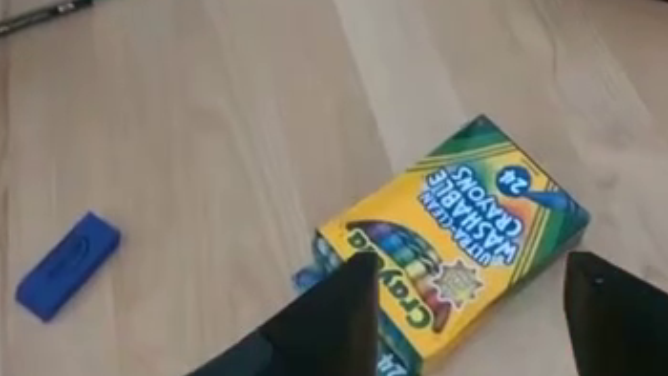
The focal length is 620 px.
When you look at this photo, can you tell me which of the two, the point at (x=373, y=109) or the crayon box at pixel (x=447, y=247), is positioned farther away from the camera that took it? The point at (x=373, y=109).
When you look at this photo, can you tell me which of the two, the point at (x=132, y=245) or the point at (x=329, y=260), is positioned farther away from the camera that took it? The point at (x=132, y=245).
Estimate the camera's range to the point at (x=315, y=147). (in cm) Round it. Roughly 32 centimetres.
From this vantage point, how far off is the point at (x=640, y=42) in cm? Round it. Roughly 33 centimetres.
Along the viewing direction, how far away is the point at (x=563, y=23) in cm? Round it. Roughly 34 centimetres.
